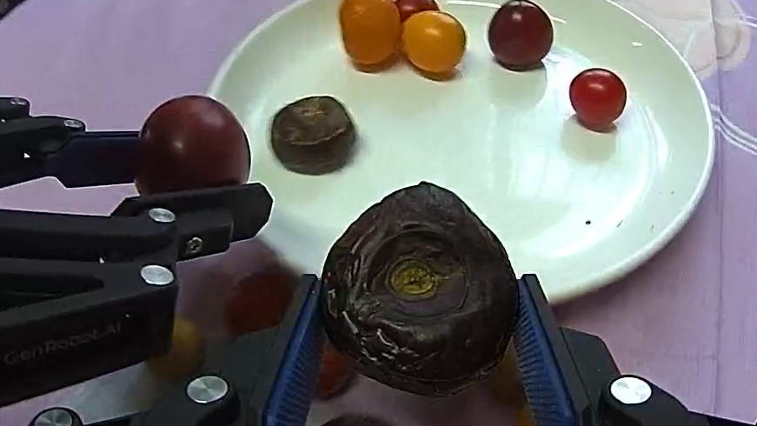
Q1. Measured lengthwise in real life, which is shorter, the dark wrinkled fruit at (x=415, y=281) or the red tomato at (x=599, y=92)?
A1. the red tomato

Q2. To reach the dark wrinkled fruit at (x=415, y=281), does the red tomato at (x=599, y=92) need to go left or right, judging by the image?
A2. left

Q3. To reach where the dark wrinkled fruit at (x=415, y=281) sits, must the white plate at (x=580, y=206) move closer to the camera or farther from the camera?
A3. closer

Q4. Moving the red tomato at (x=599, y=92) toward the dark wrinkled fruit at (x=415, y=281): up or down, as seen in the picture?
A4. down

